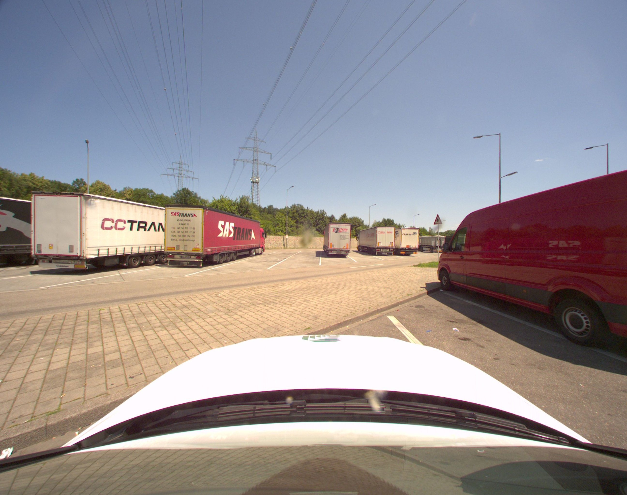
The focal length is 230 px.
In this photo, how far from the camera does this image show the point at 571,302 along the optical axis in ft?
12.0

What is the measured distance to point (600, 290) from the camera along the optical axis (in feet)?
10.7

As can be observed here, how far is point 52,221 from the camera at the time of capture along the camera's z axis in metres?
11.5

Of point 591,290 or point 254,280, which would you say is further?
point 254,280

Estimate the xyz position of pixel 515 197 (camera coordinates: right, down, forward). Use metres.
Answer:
(4.21, -1.02, 5.00)

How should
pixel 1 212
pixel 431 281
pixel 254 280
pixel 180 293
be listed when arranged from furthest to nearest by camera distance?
pixel 1 212
pixel 254 280
pixel 431 281
pixel 180 293

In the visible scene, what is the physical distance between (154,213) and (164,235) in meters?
1.78

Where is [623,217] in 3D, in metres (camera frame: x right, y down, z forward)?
(4.00, -0.36, 3.07)

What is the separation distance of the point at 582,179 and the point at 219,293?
797cm

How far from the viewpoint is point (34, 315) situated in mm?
5113

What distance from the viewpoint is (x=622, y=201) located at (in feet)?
10.2

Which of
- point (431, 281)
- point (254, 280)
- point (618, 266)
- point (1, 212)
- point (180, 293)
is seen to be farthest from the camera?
point (1, 212)

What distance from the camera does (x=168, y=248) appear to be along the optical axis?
1514cm

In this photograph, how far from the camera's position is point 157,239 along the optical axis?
54.1 ft

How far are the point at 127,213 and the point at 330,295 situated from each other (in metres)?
14.1

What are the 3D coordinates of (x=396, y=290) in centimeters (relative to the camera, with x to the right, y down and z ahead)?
(251, 139, 750)

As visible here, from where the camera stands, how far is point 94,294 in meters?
7.63

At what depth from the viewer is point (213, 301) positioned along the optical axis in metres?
5.83

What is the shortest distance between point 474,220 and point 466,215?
1.37 feet

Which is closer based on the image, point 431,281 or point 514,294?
point 514,294

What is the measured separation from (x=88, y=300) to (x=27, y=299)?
2.20 m

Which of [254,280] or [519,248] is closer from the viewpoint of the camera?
[519,248]

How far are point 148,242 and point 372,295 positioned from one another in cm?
1577
